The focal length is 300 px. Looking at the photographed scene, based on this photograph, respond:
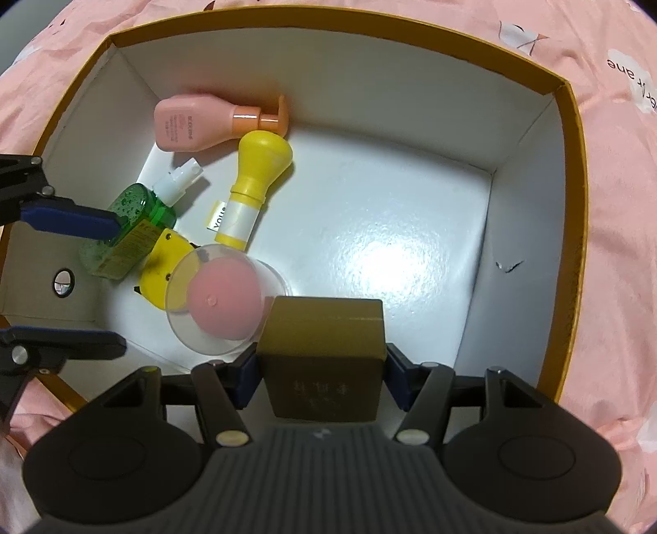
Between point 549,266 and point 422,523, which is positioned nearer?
point 422,523

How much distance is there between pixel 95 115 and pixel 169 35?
8.3 centimetres

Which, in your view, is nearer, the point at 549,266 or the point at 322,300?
the point at 549,266

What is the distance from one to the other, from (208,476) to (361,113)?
21.2 cm

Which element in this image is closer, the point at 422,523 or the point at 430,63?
the point at 422,523

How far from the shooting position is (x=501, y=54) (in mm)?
98

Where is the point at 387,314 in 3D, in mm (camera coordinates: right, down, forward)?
(42, 26, 202)

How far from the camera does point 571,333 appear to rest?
0.080m

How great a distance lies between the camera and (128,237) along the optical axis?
0.187 metres

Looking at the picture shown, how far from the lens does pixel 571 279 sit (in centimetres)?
8.7

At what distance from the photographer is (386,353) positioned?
0.391 feet

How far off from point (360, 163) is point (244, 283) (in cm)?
12.0

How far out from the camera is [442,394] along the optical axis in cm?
7.5

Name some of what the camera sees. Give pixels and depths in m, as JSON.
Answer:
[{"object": "pink pump bottle", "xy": [205, 123], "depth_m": 0.193}, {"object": "green spray bottle", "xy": [136, 222], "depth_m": 0.183}, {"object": "brown cardboard box", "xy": [325, 349], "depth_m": 0.120}, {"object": "yellow bulb-shaped bottle", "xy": [255, 181], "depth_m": 0.197}]

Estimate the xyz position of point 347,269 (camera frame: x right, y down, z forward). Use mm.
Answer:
(16, -4, 207)

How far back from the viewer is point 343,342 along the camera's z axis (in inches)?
4.81

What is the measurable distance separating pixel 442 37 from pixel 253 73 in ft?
0.407

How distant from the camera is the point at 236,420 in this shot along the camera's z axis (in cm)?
6.3
